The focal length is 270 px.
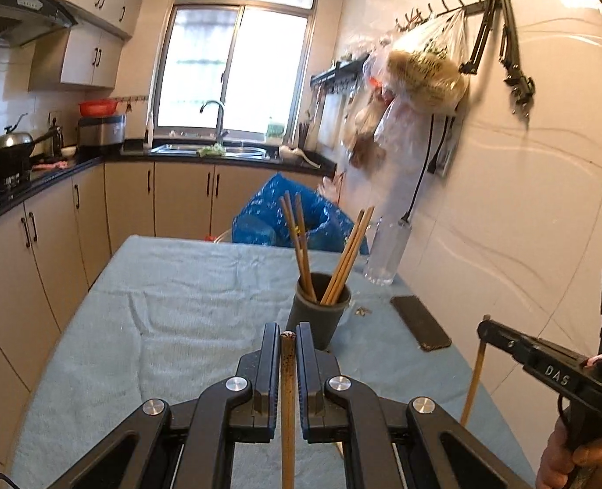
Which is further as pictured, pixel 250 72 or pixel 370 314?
pixel 250 72

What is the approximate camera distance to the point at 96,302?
0.36 metres

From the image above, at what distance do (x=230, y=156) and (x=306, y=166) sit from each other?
0.45 m

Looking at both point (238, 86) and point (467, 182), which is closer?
point (467, 182)

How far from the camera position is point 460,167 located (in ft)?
2.04

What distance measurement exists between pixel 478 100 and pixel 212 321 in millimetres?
809

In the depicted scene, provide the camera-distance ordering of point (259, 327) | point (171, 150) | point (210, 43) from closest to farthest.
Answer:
point (259, 327), point (171, 150), point (210, 43)

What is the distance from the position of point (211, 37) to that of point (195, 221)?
151.0 centimetres

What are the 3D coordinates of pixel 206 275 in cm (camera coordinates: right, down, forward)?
(-18.9, 6.1, 51.4)

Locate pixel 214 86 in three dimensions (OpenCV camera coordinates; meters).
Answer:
(-0.653, -1.250, 1.775)

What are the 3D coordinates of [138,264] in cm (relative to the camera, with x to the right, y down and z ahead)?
(-33.8, 3.7, 49.1)

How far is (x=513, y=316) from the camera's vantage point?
42.5cm

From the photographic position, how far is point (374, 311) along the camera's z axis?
52.5 cm

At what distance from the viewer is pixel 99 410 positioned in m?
0.21

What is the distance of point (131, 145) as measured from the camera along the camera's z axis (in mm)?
1578

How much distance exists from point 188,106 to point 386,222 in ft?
6.32

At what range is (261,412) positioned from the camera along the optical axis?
0.211 feet

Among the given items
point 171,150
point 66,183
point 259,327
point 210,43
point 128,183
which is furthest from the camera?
point 210,43

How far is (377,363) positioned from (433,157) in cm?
61.0

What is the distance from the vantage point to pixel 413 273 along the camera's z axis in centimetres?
80.3

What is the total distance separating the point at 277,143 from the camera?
1979mm

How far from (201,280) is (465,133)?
2.470ft

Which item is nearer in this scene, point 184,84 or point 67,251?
point 67,251
